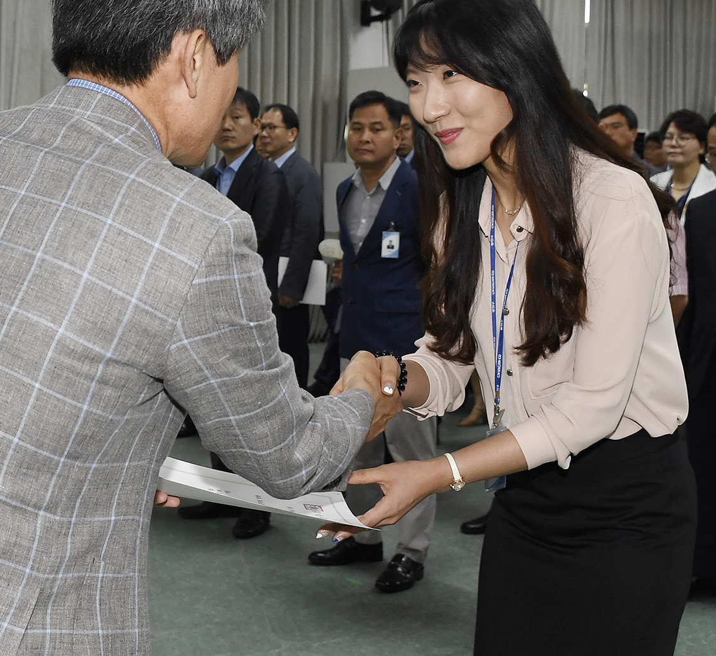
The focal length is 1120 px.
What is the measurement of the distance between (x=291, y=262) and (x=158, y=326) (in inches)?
159

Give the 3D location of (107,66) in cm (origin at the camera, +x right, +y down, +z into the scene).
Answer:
(-25, -26, 110)

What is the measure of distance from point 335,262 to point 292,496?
15.9 ft

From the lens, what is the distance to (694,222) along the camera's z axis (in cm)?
381

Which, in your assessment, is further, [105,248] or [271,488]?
[271,488]

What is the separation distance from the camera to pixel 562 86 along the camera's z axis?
5.19 feet

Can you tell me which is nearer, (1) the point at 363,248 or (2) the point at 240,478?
(2) the point at 240,478

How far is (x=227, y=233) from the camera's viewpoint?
1.02 meters

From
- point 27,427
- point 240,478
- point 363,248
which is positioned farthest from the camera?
point 363,248

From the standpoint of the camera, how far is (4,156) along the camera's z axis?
1.04m

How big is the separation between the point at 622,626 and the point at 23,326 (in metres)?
1.04

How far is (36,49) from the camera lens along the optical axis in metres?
8.97

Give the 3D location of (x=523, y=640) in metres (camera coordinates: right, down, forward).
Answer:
(0.25, 0.48, 1.73)

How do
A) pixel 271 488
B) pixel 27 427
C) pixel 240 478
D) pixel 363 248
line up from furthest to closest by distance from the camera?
pixel 363 248, pixel 240 478, pixel 271 488, pixel 27 427

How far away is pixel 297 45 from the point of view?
10255mm

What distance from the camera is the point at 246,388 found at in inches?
42.6

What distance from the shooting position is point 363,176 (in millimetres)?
4291

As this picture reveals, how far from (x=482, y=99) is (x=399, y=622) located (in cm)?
230

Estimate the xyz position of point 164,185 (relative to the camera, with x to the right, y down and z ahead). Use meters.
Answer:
(-0.18, -0.13, 1.03)

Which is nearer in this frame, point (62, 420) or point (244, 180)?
point (62, 420)

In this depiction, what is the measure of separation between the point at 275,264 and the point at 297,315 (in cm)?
36

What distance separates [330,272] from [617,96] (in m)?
7.37

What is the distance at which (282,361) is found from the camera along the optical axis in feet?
3.77
